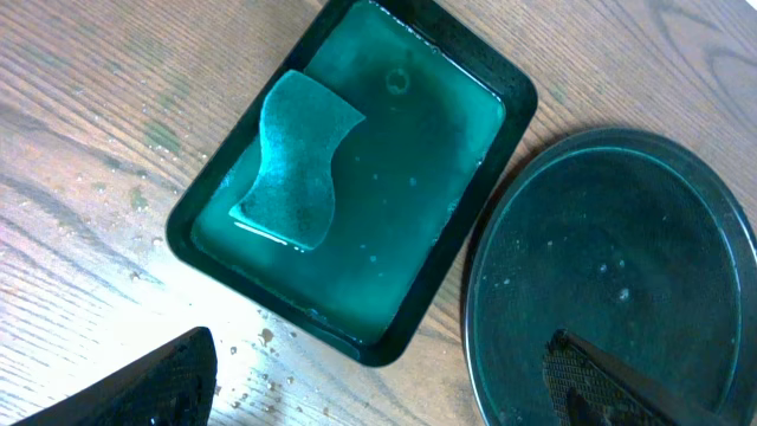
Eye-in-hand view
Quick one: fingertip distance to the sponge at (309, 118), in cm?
Distance is 21.4 centimeters.
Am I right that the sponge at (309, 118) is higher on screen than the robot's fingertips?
Yes.
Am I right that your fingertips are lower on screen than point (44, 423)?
No.
